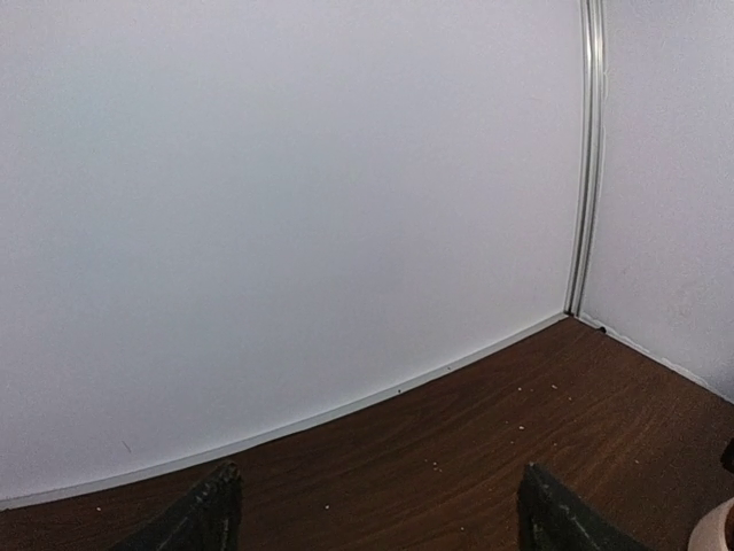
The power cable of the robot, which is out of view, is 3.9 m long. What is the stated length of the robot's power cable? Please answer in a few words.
3.9 m

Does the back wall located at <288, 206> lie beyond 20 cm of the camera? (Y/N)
Y

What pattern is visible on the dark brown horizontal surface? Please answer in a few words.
A wood-grain pattern

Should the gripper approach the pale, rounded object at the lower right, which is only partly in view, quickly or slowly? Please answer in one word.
Slowly

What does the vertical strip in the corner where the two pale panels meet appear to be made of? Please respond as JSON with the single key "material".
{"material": "metal"}

